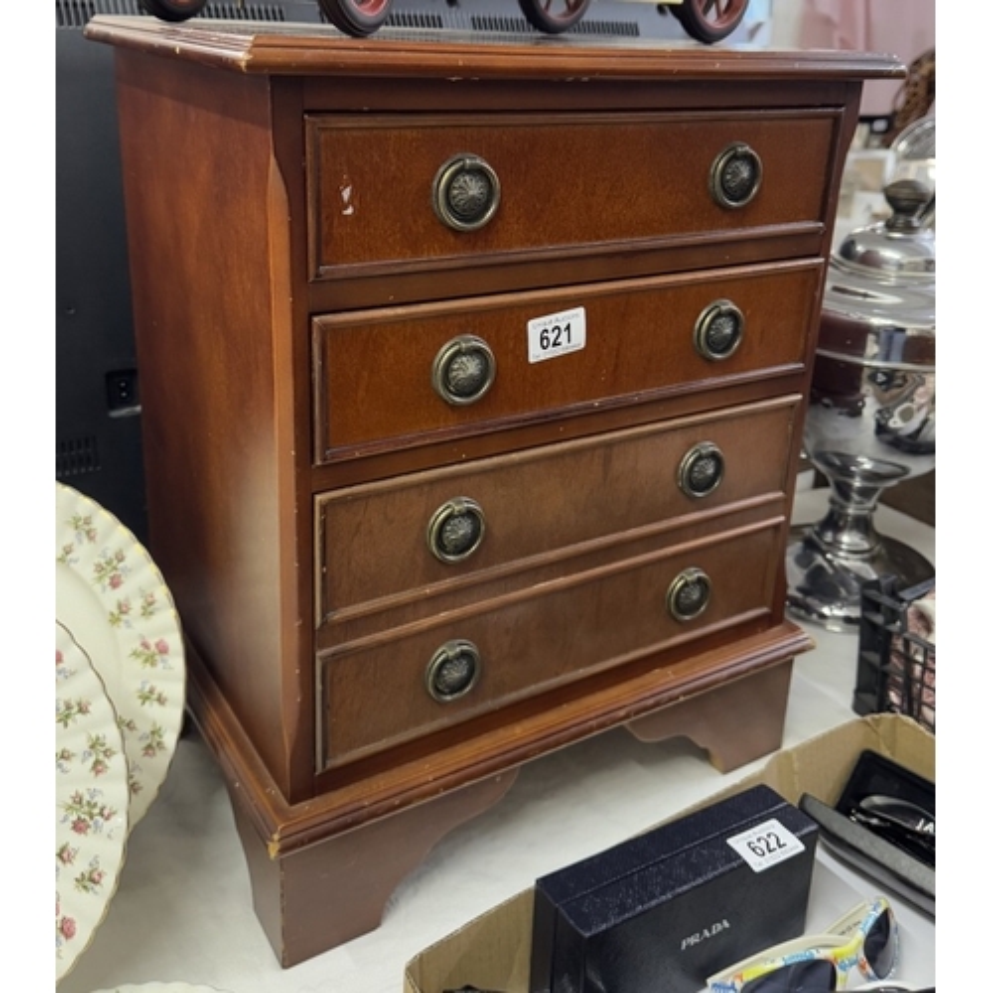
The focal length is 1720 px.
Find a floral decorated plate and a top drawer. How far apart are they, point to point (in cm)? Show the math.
Floral decorated plate: pixel (84, 801), depth ≈ 102.4 cm
Top drawer: pixel (553, 183), depth ≈ 99.3 cm
Gap across the image ≈ 45.7 cm
Depth gap = 102.4 − 99.3 = 3.1 cm
Total distance = √(gap across the image² + depth gap²) = √(45.7² + 3.1²) = 45.8 cm
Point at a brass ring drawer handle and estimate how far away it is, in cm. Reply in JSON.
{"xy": [465, 193], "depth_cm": 95.9}
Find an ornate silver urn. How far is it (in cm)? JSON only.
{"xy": [870, 410], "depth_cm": 139.8}
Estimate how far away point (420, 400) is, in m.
0.991
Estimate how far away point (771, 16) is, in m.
1.536
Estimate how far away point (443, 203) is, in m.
0.952
